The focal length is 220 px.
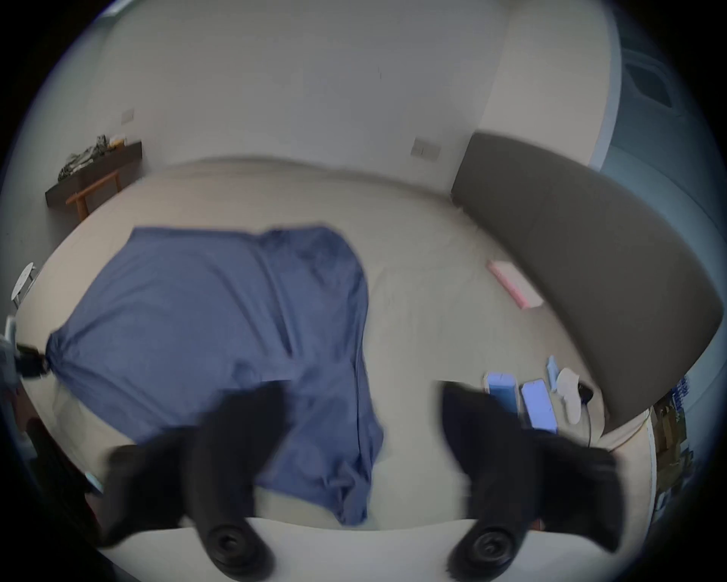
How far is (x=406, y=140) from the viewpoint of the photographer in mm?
1056

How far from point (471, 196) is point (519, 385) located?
1.060 m

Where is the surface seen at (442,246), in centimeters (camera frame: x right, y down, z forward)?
(25.3, -14.6, 65.4)

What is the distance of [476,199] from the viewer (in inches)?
39.37

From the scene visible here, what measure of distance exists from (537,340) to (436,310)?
0.312 meters

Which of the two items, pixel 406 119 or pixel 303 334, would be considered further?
pixel 406 119

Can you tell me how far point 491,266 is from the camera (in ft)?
2.122

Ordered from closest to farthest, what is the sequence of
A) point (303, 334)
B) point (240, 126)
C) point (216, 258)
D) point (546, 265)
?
1. point (303, 334)
2. point (216, 258)
3. point (546, 265)
4. point (240, 126)

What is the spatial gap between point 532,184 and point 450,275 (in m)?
0.604

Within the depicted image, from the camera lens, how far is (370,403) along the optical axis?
0.858ft

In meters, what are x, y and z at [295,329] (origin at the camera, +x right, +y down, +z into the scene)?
(-0.107, 0.059, 0.321)

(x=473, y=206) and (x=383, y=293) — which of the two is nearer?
(x=383, y=293)

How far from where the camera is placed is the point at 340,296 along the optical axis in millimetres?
387

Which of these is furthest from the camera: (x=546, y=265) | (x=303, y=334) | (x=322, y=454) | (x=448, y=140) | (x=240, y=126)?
(x=448, y=140)

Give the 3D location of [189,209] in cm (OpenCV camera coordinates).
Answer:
(-56.5, -26.5, 51.3)

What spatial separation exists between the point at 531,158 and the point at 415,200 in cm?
59.1

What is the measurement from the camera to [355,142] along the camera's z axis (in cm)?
105.4

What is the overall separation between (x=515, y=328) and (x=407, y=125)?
119.6cm

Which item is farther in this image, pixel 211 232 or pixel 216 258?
pixel 211 232

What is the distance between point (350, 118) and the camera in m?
0.948

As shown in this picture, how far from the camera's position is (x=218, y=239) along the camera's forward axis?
43.8cm

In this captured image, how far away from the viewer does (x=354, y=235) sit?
0.576 m

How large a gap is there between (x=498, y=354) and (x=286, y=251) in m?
0.496
